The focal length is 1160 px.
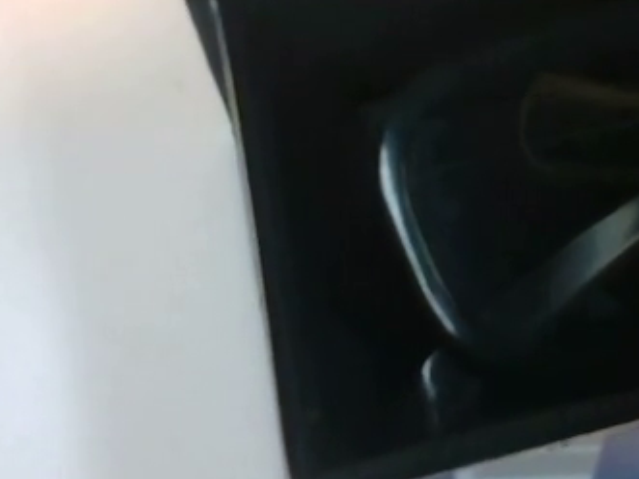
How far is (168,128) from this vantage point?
7.39 inches

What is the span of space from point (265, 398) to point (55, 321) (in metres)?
0.03

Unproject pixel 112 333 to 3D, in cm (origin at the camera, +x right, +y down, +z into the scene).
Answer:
(-3.0, 1.4, 17.3)

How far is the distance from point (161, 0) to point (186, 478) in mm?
82

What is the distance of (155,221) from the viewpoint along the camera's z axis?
0.18 m

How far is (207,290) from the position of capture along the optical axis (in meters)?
0.17

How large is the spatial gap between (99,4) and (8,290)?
0.05 meters

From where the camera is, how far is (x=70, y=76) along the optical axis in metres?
0.20

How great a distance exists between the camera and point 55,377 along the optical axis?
0.564ft

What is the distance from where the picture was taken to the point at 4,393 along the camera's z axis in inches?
6.78

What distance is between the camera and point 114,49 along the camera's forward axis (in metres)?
0.20

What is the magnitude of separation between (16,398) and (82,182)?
0.115 feet

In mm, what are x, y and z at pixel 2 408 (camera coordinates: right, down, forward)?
(-45, 24, 171)

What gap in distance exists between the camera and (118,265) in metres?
0.18

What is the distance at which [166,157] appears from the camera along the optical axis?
7.30 inches

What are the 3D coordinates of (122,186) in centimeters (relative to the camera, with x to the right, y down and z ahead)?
(-3.0, -0.8, 18.4)
